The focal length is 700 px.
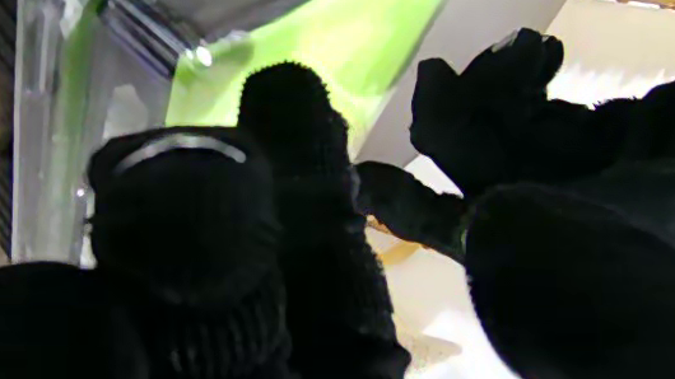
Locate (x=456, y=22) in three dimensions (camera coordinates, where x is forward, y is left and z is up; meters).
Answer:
(0.531, -0.081, 0.122)

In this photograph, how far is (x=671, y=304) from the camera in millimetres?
77

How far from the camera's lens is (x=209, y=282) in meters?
0.061

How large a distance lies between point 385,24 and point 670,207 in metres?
0.095

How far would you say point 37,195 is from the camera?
14.4cm

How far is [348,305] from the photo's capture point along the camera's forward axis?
0.084m

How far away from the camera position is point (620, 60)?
0.923m

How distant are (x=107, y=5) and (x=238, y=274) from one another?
0.263 ft

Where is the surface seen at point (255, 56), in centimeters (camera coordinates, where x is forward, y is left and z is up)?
(14.0, 1.7, 2.7)

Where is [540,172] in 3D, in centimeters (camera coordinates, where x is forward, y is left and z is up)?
(25.7, -6.5, 0.7)

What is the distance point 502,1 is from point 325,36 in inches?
18.64

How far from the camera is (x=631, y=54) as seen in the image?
920mm

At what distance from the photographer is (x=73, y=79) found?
0.425 ft

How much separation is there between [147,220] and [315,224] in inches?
1.15

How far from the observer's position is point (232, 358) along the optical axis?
2.45 inches

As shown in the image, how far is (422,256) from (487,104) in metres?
0.367

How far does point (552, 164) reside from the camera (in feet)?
0.844

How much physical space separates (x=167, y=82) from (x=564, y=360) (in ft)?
0.254
